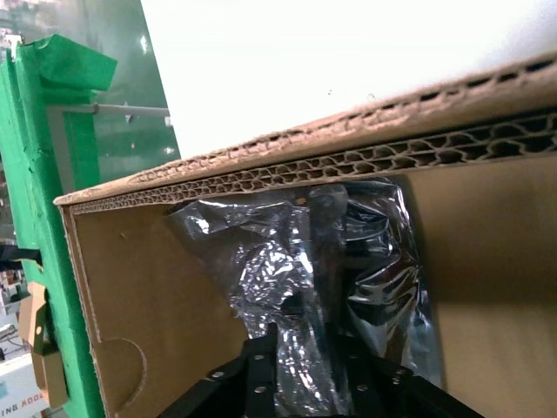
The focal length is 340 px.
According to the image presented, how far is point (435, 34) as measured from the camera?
0.20m

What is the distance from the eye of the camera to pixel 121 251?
0.759 ft

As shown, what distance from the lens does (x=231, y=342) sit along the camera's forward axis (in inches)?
11.59

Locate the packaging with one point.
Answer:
(278, 279)

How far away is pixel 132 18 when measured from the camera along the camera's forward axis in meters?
1.89

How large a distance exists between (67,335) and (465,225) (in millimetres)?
1139

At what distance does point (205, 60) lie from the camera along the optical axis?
1.124 ft

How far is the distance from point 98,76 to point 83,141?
0.42 m

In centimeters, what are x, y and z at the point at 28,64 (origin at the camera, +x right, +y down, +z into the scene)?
(-62.4, -35.9, 84.8)

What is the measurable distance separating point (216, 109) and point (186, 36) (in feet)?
0.29

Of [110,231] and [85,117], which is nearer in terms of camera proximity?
[110,231]

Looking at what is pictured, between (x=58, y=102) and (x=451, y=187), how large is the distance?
118.9cm

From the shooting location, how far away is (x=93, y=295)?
218mm

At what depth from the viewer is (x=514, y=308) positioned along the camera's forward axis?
181 mm

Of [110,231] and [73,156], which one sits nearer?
[110,231]

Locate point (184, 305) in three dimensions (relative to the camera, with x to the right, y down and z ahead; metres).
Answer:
(-0.071, 0.076, 0.264)

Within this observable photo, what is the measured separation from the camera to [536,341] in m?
0.18

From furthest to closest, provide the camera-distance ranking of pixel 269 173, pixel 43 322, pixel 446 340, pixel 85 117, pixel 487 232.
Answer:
pixel 85 117, pixel 43 322, pixel 446 340, pixel 487 232, pixel 269 173
